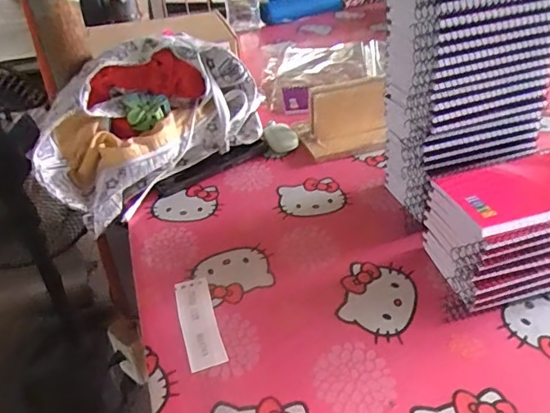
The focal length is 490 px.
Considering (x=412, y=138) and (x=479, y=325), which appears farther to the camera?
(x=412, y=138)

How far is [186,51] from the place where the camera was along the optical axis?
0.626m

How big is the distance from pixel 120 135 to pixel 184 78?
0.372 feet

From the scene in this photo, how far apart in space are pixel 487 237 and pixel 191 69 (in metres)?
0.434

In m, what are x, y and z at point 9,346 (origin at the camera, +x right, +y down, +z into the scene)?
(-0.836, 0.439, 1.548)

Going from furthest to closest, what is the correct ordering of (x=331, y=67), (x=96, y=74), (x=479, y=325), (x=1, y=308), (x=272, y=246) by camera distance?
(x=1, y=308) → (x=331, y=67) → (x=96, y=74) → (x=272, y=246) → (x=479, y=325)

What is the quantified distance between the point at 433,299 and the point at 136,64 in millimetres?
475

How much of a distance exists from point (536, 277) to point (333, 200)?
233mm

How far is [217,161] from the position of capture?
65.9 centimetres

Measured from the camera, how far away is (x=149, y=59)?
0.655 m

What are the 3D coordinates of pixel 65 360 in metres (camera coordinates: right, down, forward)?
(-0.605, 0.442, 1.417)

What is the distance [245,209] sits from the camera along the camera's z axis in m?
0.591

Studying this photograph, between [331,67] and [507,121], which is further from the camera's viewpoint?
[331,67]

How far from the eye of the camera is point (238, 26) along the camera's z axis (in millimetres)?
1186

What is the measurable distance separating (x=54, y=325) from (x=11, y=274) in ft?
0.954

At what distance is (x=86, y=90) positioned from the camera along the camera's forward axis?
0.582 meters

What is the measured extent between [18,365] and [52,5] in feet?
4.144

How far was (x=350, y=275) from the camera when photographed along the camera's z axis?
19.08 inches

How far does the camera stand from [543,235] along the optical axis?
407mm

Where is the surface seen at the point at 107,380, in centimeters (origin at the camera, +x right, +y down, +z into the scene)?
(-44.2, 45.9, 129.9)

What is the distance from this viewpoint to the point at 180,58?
2.056ft

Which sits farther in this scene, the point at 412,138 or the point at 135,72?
the point at 135,72

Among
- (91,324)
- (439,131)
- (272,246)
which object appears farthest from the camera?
(91,324)
